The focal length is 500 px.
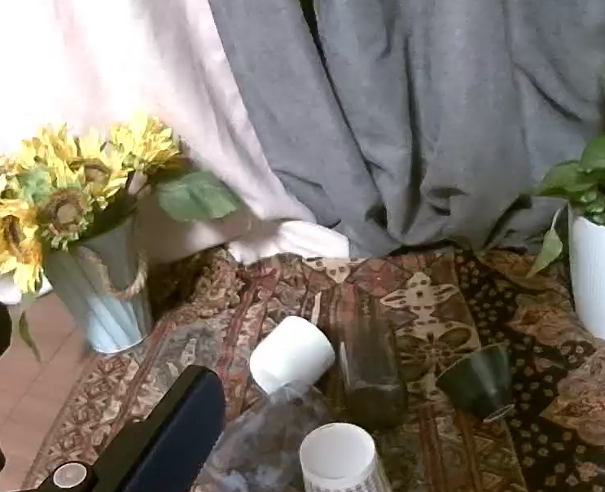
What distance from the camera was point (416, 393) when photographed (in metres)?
0.474

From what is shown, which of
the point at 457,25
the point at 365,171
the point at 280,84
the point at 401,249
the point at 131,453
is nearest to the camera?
the point at 131,453

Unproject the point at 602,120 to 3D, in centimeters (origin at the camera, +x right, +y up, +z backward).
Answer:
(34.1, 14.6, -49.4)

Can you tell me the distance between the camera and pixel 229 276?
728 millimetres

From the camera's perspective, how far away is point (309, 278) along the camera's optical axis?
2.235 feet

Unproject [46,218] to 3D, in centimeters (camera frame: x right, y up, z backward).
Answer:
(-26.2, 2.4, -46.3)

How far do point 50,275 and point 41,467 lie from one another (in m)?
0.216

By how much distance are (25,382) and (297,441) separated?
418mm

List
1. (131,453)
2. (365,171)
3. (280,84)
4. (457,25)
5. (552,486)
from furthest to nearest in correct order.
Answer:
(365,171), (280,84), (457,25), (552,486), (131,453)

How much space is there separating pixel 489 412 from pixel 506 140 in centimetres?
27.8

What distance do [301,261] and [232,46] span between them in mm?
296

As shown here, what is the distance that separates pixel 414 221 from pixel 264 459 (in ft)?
1.204

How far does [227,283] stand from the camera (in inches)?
28.47

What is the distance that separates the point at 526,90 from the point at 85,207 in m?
0.511

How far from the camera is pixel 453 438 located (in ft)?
1.356

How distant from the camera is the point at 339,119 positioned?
54.4cm

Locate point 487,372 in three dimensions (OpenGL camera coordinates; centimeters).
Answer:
(15.7, -11.2, -40.8)

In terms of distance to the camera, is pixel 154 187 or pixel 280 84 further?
pixel 154 187

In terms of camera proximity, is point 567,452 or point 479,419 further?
point 479,419

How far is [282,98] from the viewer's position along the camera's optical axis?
0.549 m

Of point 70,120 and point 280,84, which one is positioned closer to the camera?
point 280,84

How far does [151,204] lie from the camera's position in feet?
2.138

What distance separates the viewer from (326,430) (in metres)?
0.336
